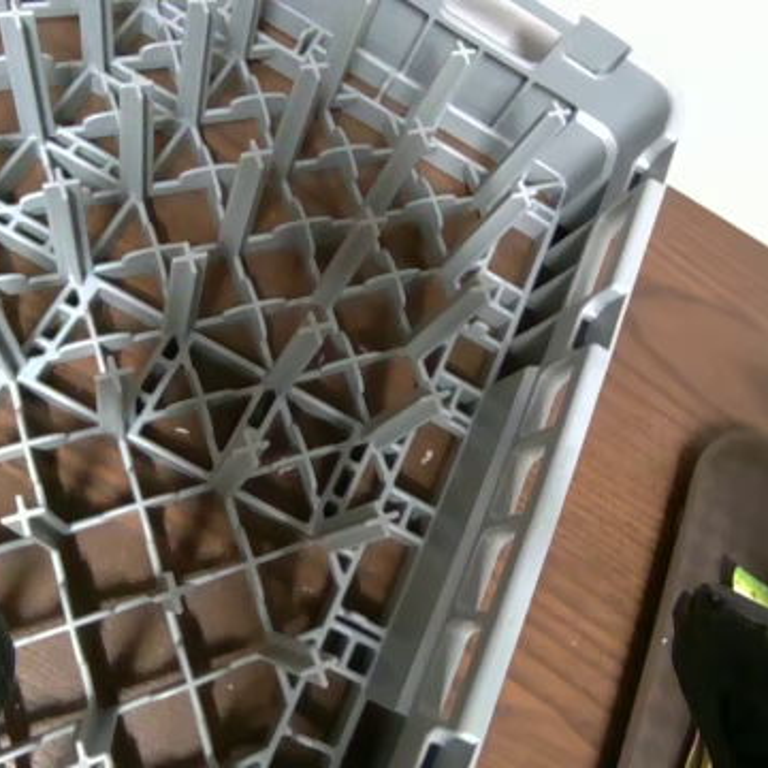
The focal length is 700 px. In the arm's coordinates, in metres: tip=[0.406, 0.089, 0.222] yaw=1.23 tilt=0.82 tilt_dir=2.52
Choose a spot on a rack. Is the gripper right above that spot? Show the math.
Rack: pixel (178, 321)
Going straight down, the gripper lands at: (180, 616)
Gap right in the image ≈ -0.013 m
Gap up in the image ≈ 0.124 m
Image right, in the arm's axes = (cos(yaw), sin(yaw)) = (cos(1.23), sin(1.23)) = (0.334, 0.942)
Image up, in the arm's axes = (-sin(yaw), cos(yaw)) = (-0.942, 0.334)
Move = gap right * image right + gap up * image up = -0.013 * (0.334, 0.942) + 0.124 * (-0.942, 0.334) = (-0.121, 0.029) m
Target = tip + move = (0.406, 0.089) + (-0.121, 0.029) = (0.285, 0.118) m
Distance to move = sqrt((-0.121)^2 + 0.029^2) = 0.124 m
Lined up (within 0.02 m)? 0.124 >= 0.02, so no
